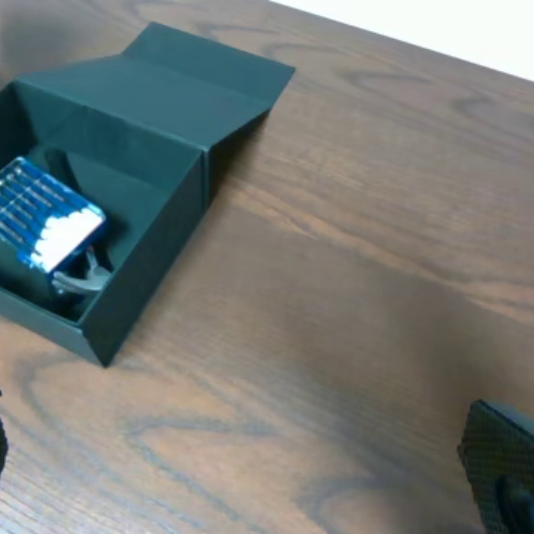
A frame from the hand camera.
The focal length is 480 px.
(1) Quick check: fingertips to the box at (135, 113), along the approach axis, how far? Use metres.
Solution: Around 0.372 m.
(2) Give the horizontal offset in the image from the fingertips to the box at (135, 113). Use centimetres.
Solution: 8.5 cm to the left.
